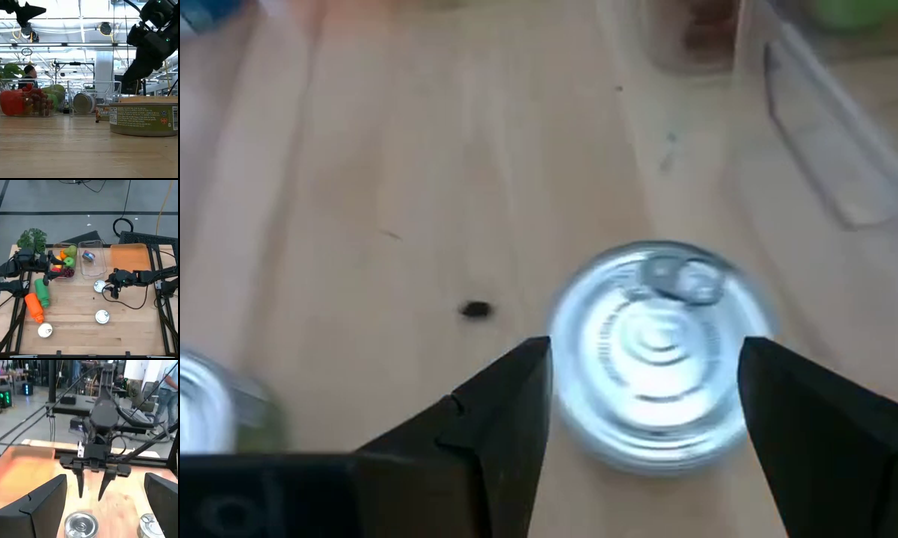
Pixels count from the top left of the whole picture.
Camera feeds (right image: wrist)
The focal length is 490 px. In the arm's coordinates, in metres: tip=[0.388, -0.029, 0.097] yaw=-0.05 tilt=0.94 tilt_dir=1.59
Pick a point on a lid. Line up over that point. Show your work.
Lid: pixel (662, 352)
Spot straight below the gripper: (644, 421)
Error right in the picture ~ 0.008 m
Error up in the picture ~ 0.023 m
Picture right, in the arm's axes = (cos(yaw), sin(yaw)) = (cos(-0.05), sin(-0.05)) = (0.999, -0.050)
Picture up, in the arm's axes = (-sin(yaw), cos(yaw)) = (0.050, 0.999)
Move = error right * picture right + error up * picture up = 0.008 * (0.999, -0.050) + 0.023 * (0.050, 0.999) = (0.009, 0.023) m
New position = tip + move = (0.388, -0.029) + (0.009, 0.023) = (0.397, -0.006) m
Length of the move = sqrt(0.009**2 + 0.023**2) = 0.025 m
Lined up before the move (within 0.02 m)? 0.025 >= 0.02, so no
